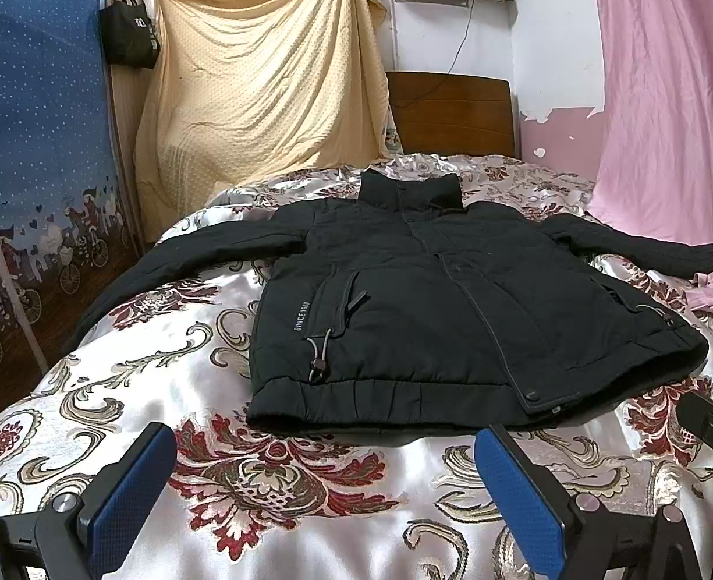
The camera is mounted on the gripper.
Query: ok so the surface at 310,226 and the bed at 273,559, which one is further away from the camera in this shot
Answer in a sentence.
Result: The surface at 310,226 is deeper.
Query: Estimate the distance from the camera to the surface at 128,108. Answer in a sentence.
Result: The depth is 118 centimetres.
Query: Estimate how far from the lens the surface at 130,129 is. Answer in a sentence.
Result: Its depth is about 121 centimetres.
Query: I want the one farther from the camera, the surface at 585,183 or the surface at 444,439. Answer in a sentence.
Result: It's the surface at 585,183.
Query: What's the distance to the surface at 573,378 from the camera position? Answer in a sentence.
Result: The surface at 573,378 sits about 28 centimetres away.
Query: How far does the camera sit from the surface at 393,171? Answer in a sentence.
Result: That's 145 centimetres.
